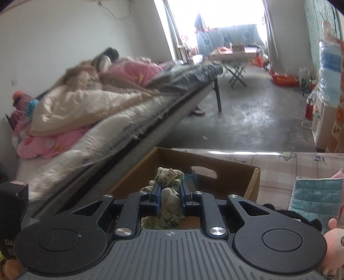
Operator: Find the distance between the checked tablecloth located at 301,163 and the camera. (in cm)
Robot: 34.6cm
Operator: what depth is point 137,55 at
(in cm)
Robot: 273.9cm
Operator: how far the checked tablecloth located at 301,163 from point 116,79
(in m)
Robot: 1.001m
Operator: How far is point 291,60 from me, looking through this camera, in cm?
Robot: 155.7cm
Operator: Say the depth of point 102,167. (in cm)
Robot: 65.9cm
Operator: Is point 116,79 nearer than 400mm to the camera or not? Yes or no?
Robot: no
